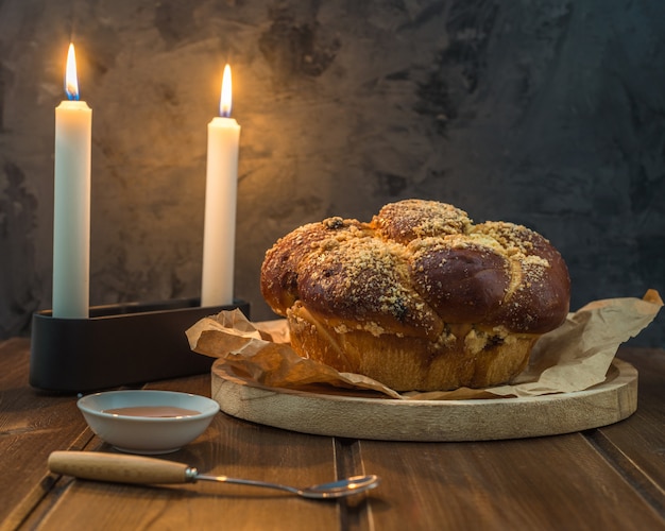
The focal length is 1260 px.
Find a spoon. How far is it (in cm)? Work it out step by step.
Position in the image: (180, 474)
Edges: (49, 461), (374, 486)
Size in the image = sqrt((374 - 49)^2 + (486 - 461)^2) = 326 px
Physical size ≈ 16.5 cm
Depth = focal length * physical size / size in the image = 1260 * 16.5 / 326 = 63.8 cm
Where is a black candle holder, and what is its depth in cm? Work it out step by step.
Position in the image: (119, 345)
Edges: (30, 360), (249, 315)
Size in the image = sqrt((249 - 30)^2 + (360 - 315)^2) = 224 px
Physical size ≈ 14.7 cm
Depth = focal length * physical size / size in the image = 1260 * 14.7 / 224 = 82.7 cm
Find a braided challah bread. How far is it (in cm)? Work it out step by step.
Position in the image: (416, 295)
Edges: (261, 287), (567, 304)
Size in the image = sqrt((567 - 261)^2 + (304 - 287)^2) = 306 px
Physical size ≈ 19.0 cm
Depth = focal length * physical size / size in the image = 1260 * 19.0 / 306 = 78.2 cm
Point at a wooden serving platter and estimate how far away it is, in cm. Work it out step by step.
Position in the image: (428, 413)
Edges: (221, 407), (632, 410)
Size in the image = sqrt((632 - 221)^2 + (410 - 407)^2) = 411 px
Physical size ≈ 24.0 cm
Depth = focal length * physical size / size in the image = 1260 * 24.0 / 411 = 73.6 cm
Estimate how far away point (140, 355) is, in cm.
84.7
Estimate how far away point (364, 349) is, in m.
0.787
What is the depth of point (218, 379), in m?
0.785
